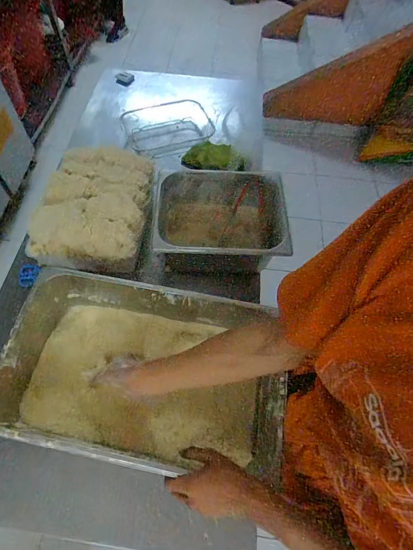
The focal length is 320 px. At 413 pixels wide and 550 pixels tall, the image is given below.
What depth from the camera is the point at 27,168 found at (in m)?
1.998

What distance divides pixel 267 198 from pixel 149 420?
66.8 cm

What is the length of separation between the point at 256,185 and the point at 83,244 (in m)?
0.504

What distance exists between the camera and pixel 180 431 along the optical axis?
2.146 feet

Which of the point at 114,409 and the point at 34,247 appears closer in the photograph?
the point at 114,409

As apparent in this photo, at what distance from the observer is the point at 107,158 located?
34.81 inches

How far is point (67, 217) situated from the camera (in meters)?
0.739

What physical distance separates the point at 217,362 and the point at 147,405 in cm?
24.7

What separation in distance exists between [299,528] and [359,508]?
0.118m

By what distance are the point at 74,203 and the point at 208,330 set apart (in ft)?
1.490

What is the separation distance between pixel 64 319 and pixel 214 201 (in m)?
0.526

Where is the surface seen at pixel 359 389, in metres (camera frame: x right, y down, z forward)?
(0.158, 0.118, 0.348)

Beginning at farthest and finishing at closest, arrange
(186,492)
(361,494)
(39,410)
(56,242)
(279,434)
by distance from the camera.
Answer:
1. (56,242)
2. (39,410)
3. (279,434)
4. (186,492)
5. (361,494)

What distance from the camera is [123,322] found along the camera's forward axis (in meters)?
0.761

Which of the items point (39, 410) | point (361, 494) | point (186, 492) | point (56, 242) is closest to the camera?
point (361, 494)

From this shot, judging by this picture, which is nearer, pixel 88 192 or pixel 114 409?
pixel 114 409

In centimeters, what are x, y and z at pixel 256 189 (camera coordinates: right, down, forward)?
(14.2, -24.8, 93.3)

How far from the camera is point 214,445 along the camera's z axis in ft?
2.151

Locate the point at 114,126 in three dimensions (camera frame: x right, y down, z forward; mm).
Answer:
(-415, -669, 1401)

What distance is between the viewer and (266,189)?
0.940 metres

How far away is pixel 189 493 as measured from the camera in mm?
507

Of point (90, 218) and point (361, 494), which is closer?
point (361, 494)

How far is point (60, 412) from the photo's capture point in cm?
64.8
